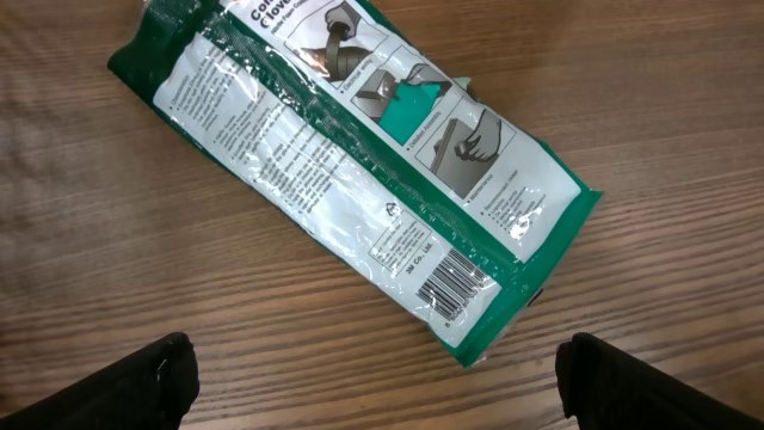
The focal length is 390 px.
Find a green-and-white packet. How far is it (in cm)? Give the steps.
Pixel: (346, 155)
Edges: (286, 214), (419, 53)
Apparent size = √((419 - 286)² + (214 - 53)²) = 209 px
True size ≈ 12.2 cm
Depth = focal length × true size / apparent size = 390 × 12.2 / 209 = 22.8 cm
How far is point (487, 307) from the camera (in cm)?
23.7
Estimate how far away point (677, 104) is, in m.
0.299
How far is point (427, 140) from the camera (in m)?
0.220
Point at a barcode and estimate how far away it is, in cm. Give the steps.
Pixel: (457, 284)
Edges: (434, 306), (470, 263)
Apparent size = √((470 - 434)² + (306 - 263)²) = 56 px
True size ≈ 3.4 cm
Depth = focal length × true size / apparent size = 390 × 3.4 / 56 = 23.7 cm
